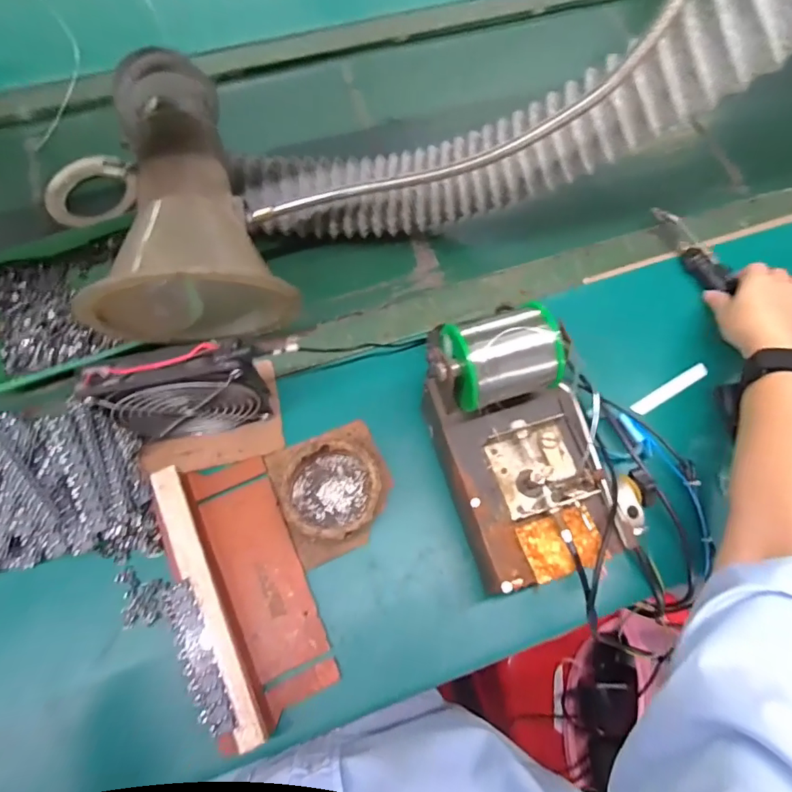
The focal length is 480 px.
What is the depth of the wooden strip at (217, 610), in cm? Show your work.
Endpoints: (162, 470), (259, 747)
True size ≈ 23.5 cm
Size in the image = √((259 - 162)² + (747 - 470)²) = 293 px
Distance = focal length · true size / size in the image = 480 · 23.5 / 293 = 38.5 cm
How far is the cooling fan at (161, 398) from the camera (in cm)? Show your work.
Endpoints: (80, 401), (259, 374)
True size ≈ 15.1 cm
Size in the image = √((259 - 80)² + (401 - 374)²) = 181 px
Distance = focal length · true size / size in the image = 480 · 15.1 / 181 = 40.0 cm
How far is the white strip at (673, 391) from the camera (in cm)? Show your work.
Endpoints: (634, 412), (705, 367)
True size ≈ 8.5 cm
Size in the image = √((705 - 634)² + (412 - 367)²) = 84 px
Distance = focal length · true size / size in the image = 480 · 8.5 / 84 = 48.6 cm
